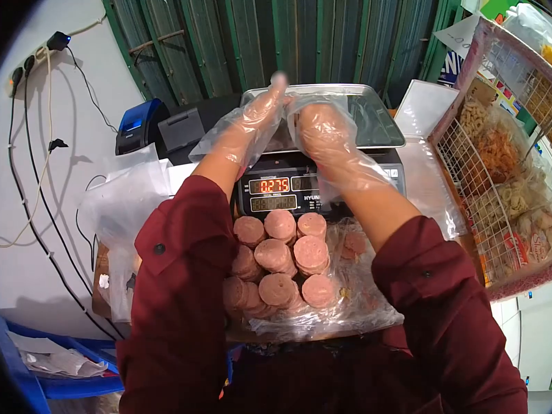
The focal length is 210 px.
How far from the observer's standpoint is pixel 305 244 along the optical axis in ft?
0.918

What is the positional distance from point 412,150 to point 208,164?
511 mm

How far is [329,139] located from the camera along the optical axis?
0.274 meters

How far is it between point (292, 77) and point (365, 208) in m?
0.719

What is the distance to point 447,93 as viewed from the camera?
316 millimetres

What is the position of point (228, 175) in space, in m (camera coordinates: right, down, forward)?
(-0.060, -0.039, 0.257)

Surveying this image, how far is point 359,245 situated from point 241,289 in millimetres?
228

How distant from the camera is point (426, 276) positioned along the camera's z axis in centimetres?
14.8

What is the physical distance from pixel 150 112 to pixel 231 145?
303 millimetres

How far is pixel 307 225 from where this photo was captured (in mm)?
315

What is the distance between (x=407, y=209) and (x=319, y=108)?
18.0cm

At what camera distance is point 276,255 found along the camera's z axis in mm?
273

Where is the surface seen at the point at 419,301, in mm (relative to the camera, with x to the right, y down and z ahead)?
(149, 100, 169)

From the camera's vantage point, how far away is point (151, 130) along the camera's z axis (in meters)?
0.400

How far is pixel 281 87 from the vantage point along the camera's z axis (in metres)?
0.291

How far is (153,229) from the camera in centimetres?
19.1

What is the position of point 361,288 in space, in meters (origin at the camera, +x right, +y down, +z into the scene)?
(0.148, 0.143, 0.333)
